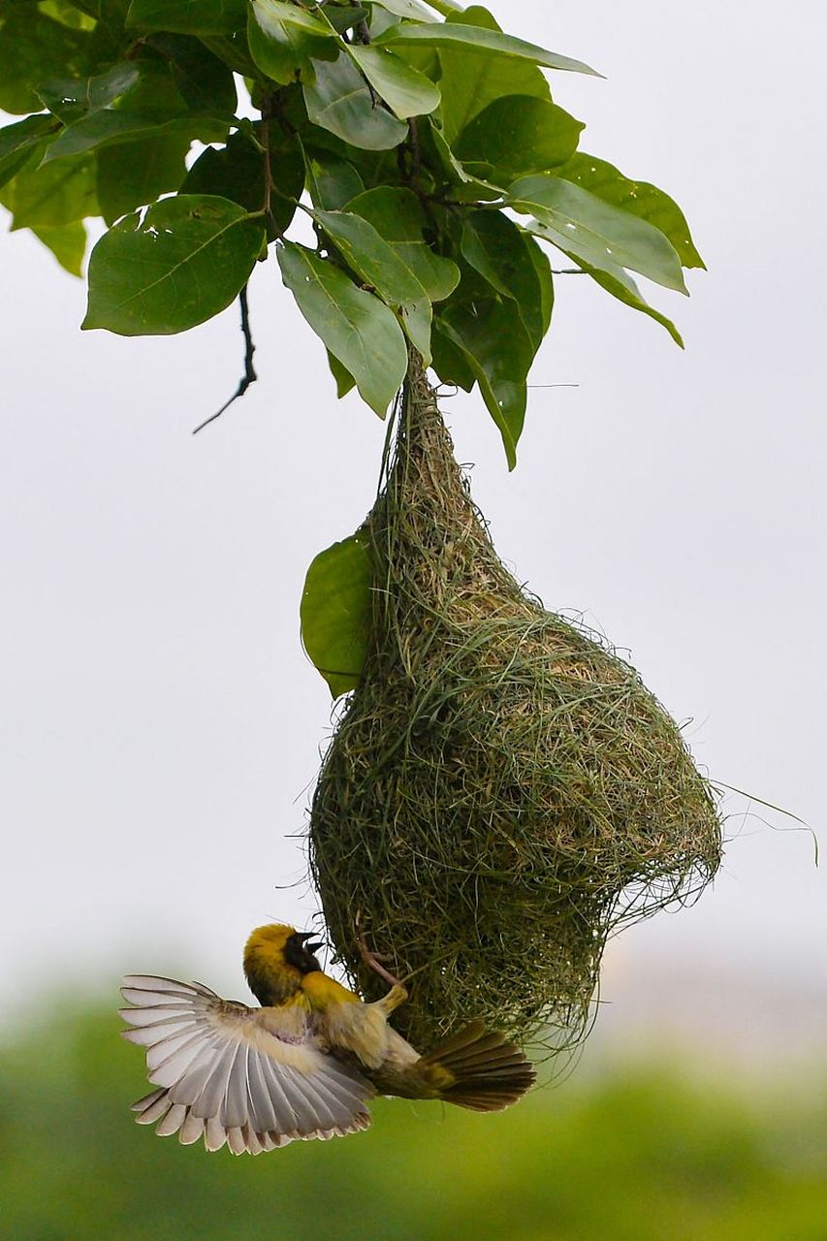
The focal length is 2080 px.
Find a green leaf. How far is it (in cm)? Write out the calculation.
Pixel: (478, 44)
Edge pixels: (379, 36), (597, 74)
Size in the image = sqrt((597 - 379)^2 + (74 - 36)^2) = 221 px
True size ≈ 9.6 cm
Depth = focal length * true size / size in the image = 2080 * 9.6 / 221 = 90.4 cm
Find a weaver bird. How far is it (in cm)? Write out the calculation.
Pixel: (296, 1055)
Edge pixels: (124, 1036), (530, 1066)
Size in the image = sqrt((530 - 124)^2 + (1066 - 1036)^2) = 407 px
True size ≈ 19.5 cm
Depth = focal length * true size / size in the image = 2080 * 19.5 / 407 = 99.7 cm
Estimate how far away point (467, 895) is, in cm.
99.0
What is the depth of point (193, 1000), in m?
0.992
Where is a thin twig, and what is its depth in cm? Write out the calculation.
Pixel: (247, 364)
Edge pixels: (197, 434), (246, 286)
Size in the image = sqrt((246 - 197)^2 + (434 - 286)^2) = 156 px
True size ≈ 7.5 cm
Depth = focal length * true size / size in the image = 2080 * 7.5 / 156 = 100.0 cm
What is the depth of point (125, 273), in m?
0.852
